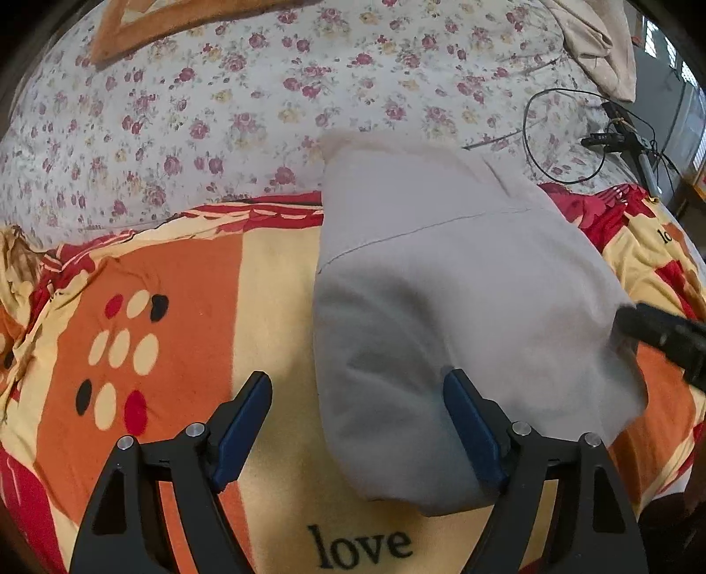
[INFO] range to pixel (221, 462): 6.1 cm
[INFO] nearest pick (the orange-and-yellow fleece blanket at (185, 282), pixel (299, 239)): the orange-and-yellow fleece blanket at (185, 282)
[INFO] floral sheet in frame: 1
